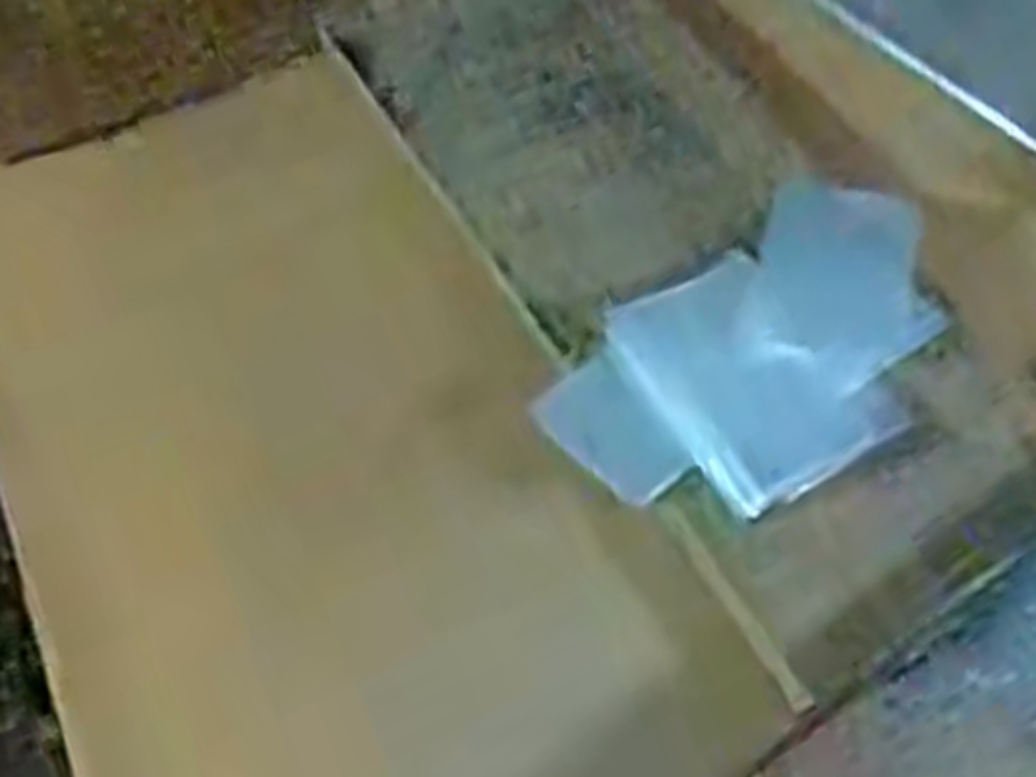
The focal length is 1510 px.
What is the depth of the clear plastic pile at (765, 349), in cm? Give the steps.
Edge pixels: (569, 456), (917, 214)
True size ~ 18.1 cm
Size in pixels = sqrt((917 - 569)**2 + (456 - 214)**2) = 424 px
Distance from the camera = focal length * true size / size in pixels = 1510 * 18.1 / 424 = 64.5 cm
